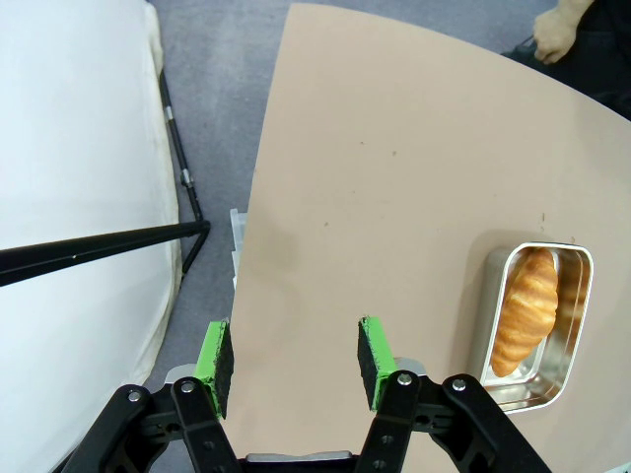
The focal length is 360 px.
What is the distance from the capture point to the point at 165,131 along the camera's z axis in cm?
119.8

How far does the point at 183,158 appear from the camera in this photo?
1.229 m

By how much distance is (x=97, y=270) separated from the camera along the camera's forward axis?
0.821 meters

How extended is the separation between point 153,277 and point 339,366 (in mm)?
963

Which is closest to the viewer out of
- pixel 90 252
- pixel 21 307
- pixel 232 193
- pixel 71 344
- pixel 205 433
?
pixel 205 433

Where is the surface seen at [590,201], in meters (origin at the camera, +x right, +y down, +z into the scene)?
(0.337, -0.050, 0.346)

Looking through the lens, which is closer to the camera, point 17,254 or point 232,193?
point 17,254

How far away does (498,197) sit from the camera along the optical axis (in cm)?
34.1

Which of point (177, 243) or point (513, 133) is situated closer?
point (513, 133)

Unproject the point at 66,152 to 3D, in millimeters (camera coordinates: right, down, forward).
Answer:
(-595, -214, 691)

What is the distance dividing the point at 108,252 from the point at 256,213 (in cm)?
35.4

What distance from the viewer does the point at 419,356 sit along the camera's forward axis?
13.97 inches

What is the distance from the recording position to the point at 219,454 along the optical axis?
72 millimetres

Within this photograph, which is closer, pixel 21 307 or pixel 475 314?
pixel 475 314

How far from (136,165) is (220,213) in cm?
35.6

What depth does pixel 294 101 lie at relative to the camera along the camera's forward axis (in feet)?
1.066

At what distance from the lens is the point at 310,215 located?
1.105 ft

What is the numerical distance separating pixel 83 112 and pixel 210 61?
613 millimetres

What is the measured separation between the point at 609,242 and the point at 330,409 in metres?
0.407

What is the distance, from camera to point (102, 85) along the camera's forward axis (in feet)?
2.710

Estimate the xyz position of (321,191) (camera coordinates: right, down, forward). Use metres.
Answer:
(0.006, -0.047, 0.335)

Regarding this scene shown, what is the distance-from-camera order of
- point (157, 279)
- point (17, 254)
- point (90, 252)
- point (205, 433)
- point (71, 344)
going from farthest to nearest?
point (157, 279) > point (71, 344) > point (90, 252) > point (17, 254) > point (205, 433)

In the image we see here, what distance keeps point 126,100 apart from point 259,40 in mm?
542
